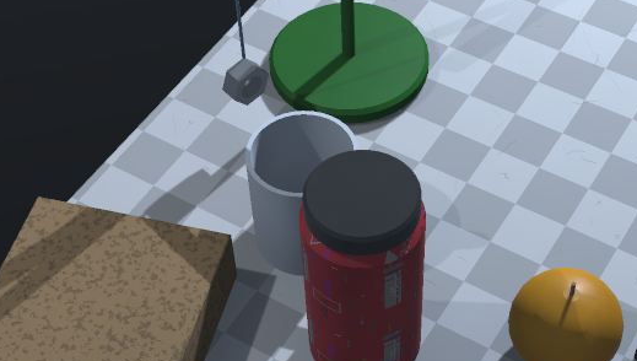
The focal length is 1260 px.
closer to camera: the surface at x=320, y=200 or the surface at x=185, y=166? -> The surface at x=320, y=200
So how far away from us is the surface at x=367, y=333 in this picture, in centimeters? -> Around 68.6 cm
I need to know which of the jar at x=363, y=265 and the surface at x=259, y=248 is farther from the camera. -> The surface at x=259, y=248
